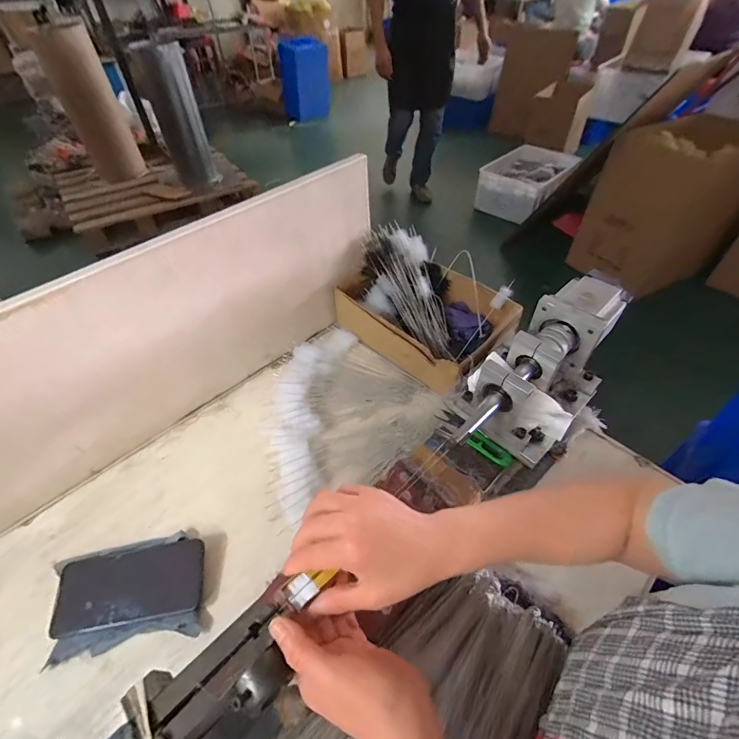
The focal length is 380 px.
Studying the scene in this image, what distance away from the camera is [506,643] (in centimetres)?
38.2

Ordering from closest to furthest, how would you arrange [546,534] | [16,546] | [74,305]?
[546,534]
[74,305]
[16,546]

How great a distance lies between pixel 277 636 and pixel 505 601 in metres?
0.25

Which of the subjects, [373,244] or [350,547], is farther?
[373,244]

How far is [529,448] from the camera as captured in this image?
0.48m

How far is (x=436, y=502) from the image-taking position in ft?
1.51

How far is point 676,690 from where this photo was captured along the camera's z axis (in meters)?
0.21

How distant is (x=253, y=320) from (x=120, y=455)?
285 mm

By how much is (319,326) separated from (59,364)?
1.280 feet

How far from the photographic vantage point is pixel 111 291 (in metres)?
0.46

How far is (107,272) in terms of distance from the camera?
17.48 inches

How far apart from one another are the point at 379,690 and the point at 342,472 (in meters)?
0.30

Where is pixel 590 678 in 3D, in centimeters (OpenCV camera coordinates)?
(15.0, 21.0, 26.1)

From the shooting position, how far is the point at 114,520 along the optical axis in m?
0.52

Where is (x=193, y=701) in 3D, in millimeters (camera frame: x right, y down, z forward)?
(-123, 232, 268)

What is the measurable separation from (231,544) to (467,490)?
12.22 inches

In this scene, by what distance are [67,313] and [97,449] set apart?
213mm

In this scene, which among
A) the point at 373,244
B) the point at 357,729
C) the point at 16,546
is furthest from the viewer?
the point at 373,244

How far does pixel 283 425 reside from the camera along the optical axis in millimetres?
571

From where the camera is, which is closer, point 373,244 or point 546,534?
point 546,534

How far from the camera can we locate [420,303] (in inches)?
26.72

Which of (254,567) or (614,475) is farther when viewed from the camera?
(614,475)

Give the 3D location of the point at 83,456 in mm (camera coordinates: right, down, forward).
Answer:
(-399, 121, 533)
